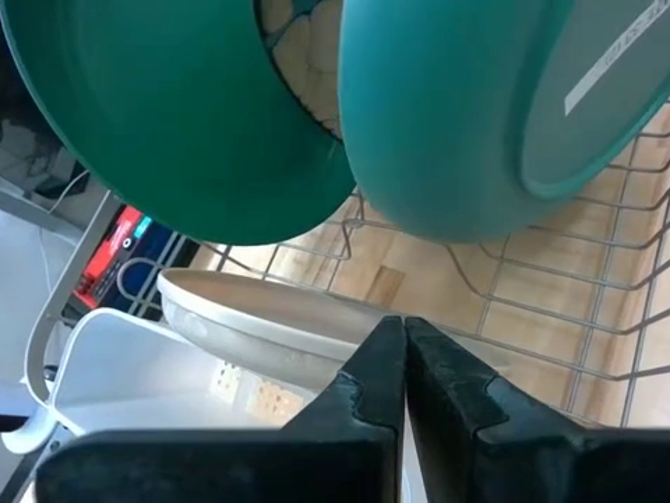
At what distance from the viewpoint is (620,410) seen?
0.249 meters

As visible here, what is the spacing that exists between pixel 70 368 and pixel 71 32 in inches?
6.77

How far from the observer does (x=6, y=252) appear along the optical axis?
214.7cm

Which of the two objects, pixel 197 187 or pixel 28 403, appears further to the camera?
pixel 28 403

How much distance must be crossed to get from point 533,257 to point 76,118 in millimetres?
285

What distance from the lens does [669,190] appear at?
276 mm

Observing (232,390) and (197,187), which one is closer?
(197,187)

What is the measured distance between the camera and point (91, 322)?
0.801ft

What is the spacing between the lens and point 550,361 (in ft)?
0.894

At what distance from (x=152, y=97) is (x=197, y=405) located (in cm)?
19.9

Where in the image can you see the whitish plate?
(275, 315)

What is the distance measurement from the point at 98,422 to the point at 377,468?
0.262 metres

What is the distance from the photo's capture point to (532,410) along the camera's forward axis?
6.1 centimetres

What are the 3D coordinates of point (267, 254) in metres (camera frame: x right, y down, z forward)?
(-0.059, 0.003, 0.402)

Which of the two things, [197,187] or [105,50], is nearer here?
[105,50]

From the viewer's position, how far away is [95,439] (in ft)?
0.115

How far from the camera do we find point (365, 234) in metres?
0.368

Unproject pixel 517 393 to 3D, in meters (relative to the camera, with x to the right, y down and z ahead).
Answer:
(0.028, 0.021, 0.066)
